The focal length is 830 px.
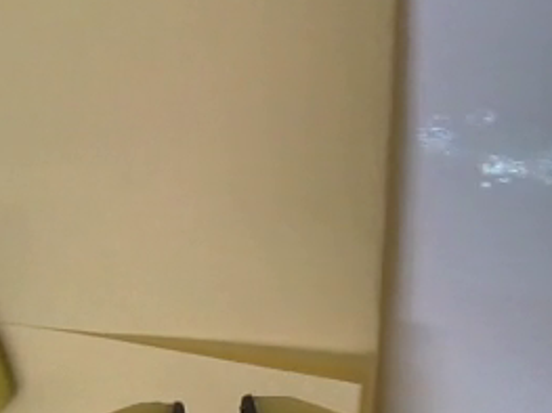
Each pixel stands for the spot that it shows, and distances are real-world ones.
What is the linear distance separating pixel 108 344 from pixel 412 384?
0.178 feet

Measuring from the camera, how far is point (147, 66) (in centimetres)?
15.2

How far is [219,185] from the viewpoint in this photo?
0.149m

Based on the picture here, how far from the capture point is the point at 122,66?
0.153 meters

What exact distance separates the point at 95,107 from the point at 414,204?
0.200ft

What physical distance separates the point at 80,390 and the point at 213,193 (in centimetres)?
4.4

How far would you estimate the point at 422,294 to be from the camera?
14.7 cm

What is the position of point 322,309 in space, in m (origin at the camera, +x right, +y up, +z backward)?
(0.008, -0.017, -0.145)

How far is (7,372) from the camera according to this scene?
15.7 centimetres

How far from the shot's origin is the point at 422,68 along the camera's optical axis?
0.144 meters

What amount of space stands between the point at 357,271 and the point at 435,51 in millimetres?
40

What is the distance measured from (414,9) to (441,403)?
0.067 metres

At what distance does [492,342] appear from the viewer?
0.140m

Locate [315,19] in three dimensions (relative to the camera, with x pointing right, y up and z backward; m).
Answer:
(0.007, 0.033, -0.146)

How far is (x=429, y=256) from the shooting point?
5.74 inches

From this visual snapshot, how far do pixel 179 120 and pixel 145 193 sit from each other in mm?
15

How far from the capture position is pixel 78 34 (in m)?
0.155

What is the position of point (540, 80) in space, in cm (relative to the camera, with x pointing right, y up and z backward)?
(4.1, 2.0, -13.2)
